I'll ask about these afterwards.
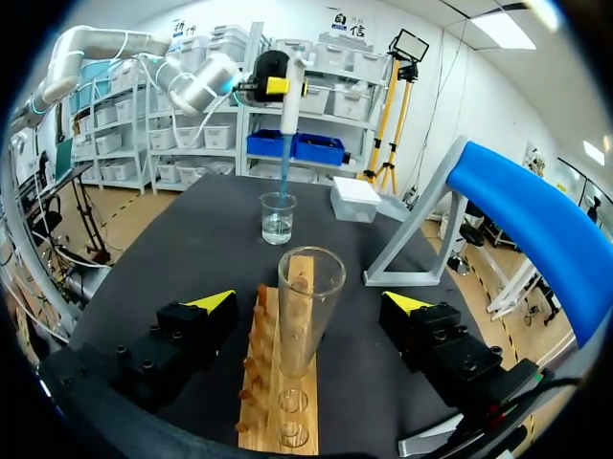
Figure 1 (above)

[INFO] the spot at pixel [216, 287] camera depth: 27 centimeters
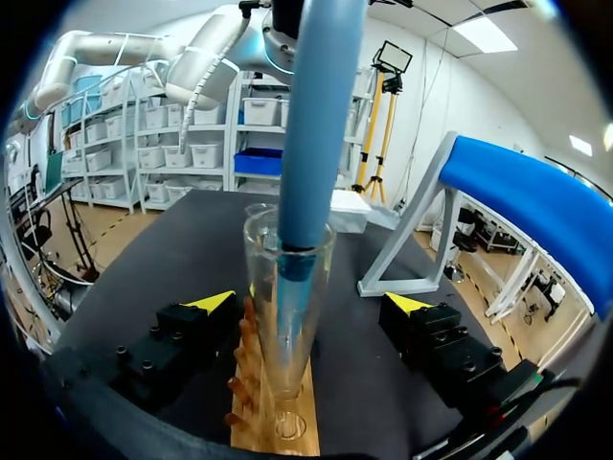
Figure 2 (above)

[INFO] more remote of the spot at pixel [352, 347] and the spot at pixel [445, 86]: the spot at pixel [445, 86]
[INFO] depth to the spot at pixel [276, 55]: 21 centimeters
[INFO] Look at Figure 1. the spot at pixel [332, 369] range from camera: 20 centimeters
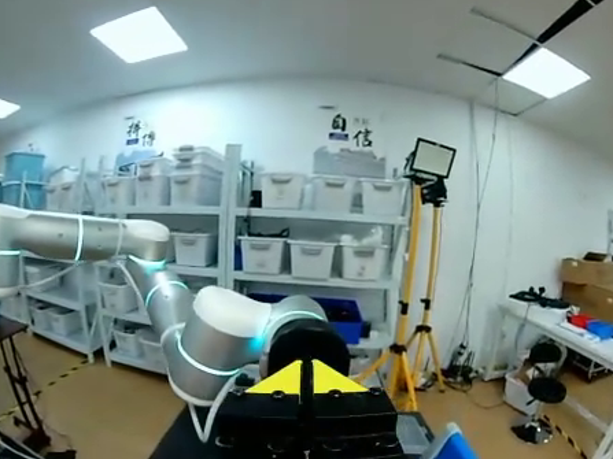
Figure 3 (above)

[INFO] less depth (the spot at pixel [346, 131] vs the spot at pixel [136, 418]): the spot at pixel [136, 418]
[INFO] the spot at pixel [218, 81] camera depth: 240 centimeters
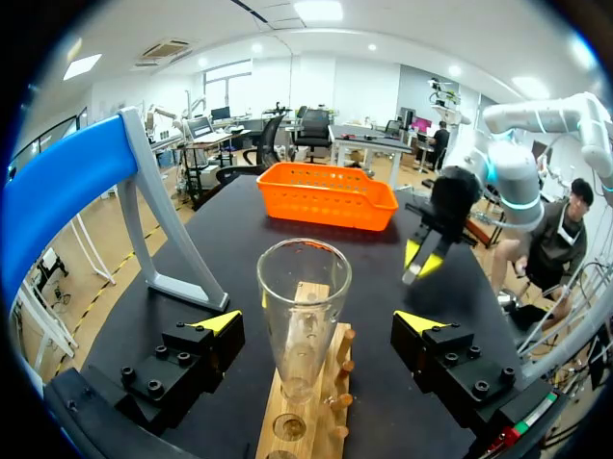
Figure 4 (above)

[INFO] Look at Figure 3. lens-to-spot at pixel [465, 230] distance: 230 centimeters
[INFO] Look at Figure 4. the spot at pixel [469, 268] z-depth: 32 centimeters
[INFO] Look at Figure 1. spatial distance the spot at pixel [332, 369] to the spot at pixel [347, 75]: 178 centimeters
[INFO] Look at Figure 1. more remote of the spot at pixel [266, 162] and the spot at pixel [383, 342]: the spot at pixel [266, 162]
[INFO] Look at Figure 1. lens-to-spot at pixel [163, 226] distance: 37 centimeters
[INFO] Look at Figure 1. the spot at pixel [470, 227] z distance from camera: 156 centimeters
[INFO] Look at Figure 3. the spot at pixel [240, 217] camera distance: 200 centimeters
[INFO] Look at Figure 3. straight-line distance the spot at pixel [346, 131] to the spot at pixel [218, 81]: 129 centimeters
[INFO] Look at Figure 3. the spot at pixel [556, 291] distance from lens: 227 centimeters
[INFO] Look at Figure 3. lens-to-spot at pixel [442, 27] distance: 139 centimeters
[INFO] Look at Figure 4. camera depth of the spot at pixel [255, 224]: 43 centimeters
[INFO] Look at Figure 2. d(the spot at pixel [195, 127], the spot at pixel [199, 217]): 154 centimeters
